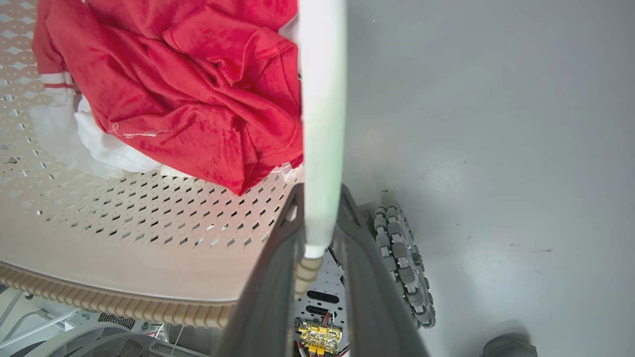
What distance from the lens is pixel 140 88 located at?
7.35 inches

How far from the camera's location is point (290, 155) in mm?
222

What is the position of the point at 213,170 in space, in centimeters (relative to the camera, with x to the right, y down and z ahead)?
(-8.9, -0.5, 21.0)

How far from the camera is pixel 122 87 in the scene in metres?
0.185

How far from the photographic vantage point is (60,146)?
0.223 m

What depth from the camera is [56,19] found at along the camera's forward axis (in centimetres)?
16.7

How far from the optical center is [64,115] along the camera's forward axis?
0.708 feet

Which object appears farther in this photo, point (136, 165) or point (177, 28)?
point (136, 165)

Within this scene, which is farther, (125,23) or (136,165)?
(136,165)

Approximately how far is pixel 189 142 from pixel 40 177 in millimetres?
148

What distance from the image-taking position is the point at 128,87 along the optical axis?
0.185 metres

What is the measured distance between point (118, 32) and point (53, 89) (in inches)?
3.91

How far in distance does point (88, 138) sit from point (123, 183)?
50mm

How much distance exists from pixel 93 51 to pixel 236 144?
0.125 meters

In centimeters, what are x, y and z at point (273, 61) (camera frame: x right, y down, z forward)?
(-3.4, -9.1, 19.6)

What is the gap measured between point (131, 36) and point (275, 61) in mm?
107

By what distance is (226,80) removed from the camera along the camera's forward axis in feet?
0.623

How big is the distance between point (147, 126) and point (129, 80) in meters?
0.037

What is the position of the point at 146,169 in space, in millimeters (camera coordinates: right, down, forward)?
(-167, -6, 239)

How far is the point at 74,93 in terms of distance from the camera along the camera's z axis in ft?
0.696
